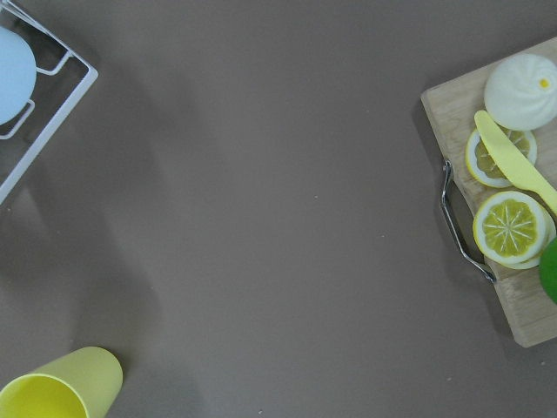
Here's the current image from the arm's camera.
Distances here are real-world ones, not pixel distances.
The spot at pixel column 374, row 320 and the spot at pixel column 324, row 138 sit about 17.1 cm from each other.
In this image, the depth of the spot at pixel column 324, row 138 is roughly 36.2 cm.
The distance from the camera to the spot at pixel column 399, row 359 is 36.7 cm.
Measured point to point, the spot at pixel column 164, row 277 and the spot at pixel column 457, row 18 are 34.9 cm apart.
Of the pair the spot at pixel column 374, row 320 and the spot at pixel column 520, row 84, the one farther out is the spot at pixel column 374, row 320.
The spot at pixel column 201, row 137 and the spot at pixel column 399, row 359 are 27.0 cm apart.
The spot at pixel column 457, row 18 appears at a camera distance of 35.2 cm.
